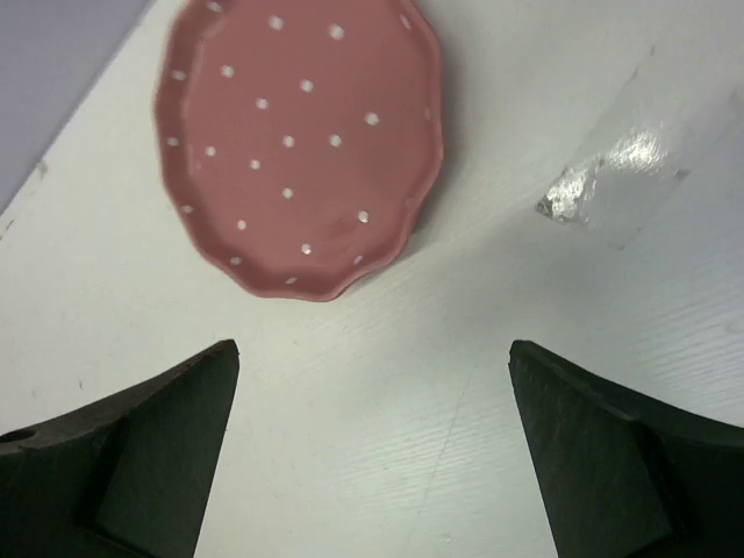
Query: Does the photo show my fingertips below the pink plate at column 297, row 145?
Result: Yes
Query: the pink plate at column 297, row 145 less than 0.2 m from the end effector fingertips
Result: Yes
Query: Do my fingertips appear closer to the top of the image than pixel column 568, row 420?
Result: Yes
